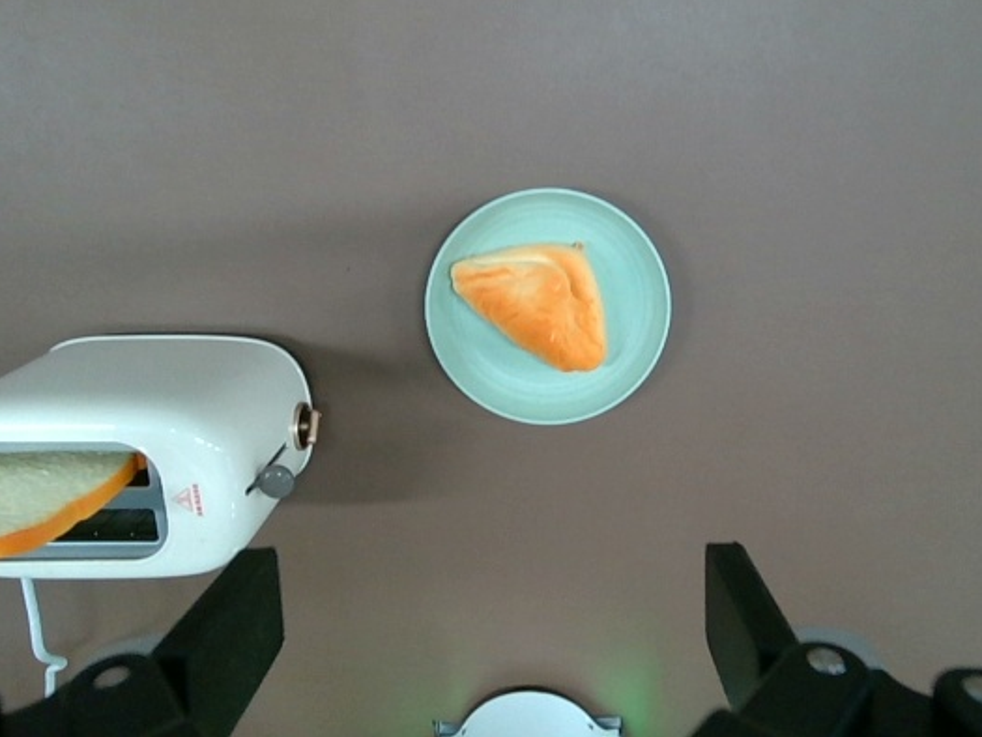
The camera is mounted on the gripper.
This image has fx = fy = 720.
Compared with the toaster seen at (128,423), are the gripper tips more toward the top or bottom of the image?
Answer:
bottom
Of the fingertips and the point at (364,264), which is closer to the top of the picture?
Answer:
the point at (364,264)
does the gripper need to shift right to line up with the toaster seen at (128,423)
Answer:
no
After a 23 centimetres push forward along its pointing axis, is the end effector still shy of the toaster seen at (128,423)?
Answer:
yes
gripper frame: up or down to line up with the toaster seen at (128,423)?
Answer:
down
